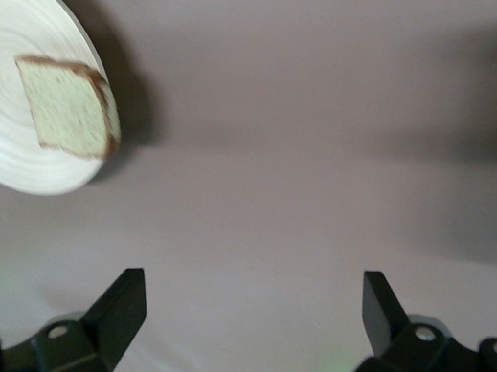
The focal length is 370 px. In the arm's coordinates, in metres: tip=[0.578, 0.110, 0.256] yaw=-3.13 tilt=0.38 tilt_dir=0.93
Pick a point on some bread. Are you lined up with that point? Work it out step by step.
Bread: at (72, 103)
Spot straight below the gripper: (326, 103)
Error right in the image ≈ -0.276 m
Error up in the image ≈ -0.001 m
Image right, in the arm's axes = (cos(yaw), sin(yaw)) = (cos(-3.13), sin(-3.13)) = (-1.000, -0.012)
Image up, in the arm's axes = (-sin(yaw), cos(yaw)) = (0.012, -1.000)
Move = error right · image right + error up · image up = -0.276 · (-1.000, -0.012) + (-0.001) · (0.012, -1.000) = (0.276, 0.004) m
Target = tip + move = (0.578, 0.110) + (0.276, 0.004) = (0.854, 0.114) m
Length of the move = √(0.276² + 0.004²) = 0.276 m
Lined up (within 0.02 m)? 0.276 ≥ 0.02, so no
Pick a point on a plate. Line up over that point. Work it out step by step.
Plate: at (21, 18)
Spot straight below the gripper: (326, 103)
Error right in the image ≈ -0.345 m
Error up in the image ≈ 0.087 m
Image right, in the arm's axes = (cos(yaw), sin(yaw)) = (cos(-3.13), sin(-3.13)) = (-1.000, -0.012)
Image up, in the arm's axes = (-sin(yaw), cos(yaw)) = (0.012, -1.000)
Move = error right · image right + error up · image up = -0.345 · (-1.000, -0.012) + 0.087 · (0.012, -1.000) = (0.346, -0.083) m
Target = tip + move = (0.578, 0.110) + (0.346, -0.083) = (0.924, 0.027) m
Length of the move = √(0.346² + (-0.083)²) = 0.356 m
Lined up before the move (within 0.02 m)? 0.356 ≥ 0.02, so no
